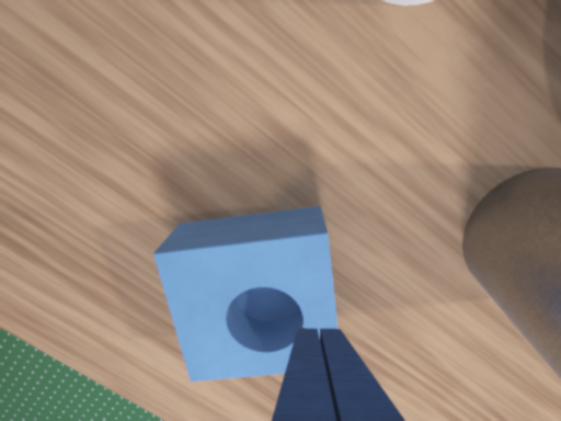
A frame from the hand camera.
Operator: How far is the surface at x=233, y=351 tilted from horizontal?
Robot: 0°
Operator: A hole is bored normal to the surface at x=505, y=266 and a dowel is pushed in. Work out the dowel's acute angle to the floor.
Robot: 3°
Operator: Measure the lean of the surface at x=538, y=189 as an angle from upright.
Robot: 4°
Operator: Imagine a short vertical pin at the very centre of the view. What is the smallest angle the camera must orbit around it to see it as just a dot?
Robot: 19°
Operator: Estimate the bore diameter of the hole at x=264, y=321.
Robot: 0.04 m
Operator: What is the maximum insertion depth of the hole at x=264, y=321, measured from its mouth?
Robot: 0.03 m
